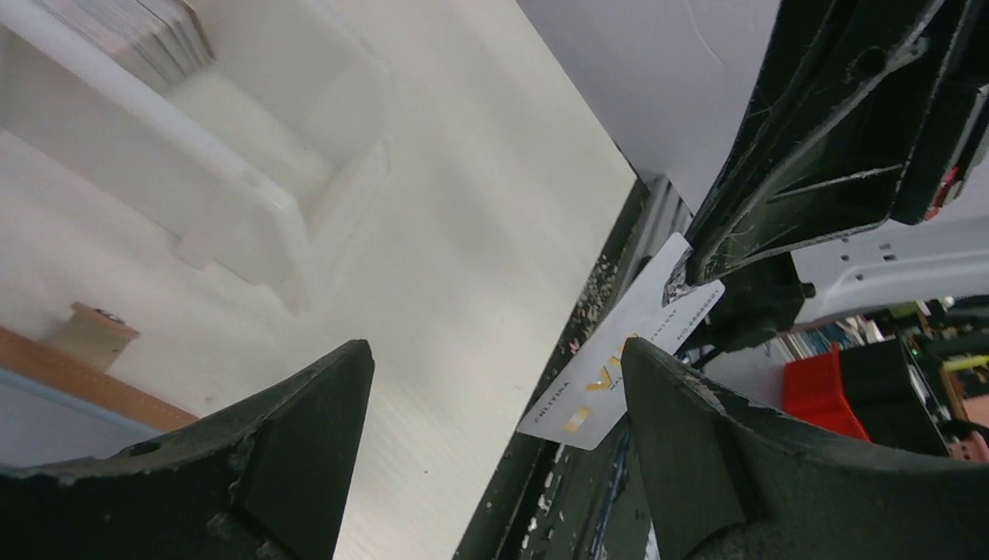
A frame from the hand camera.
The white VIP card is located 56 mm from the end effector's fingertips.
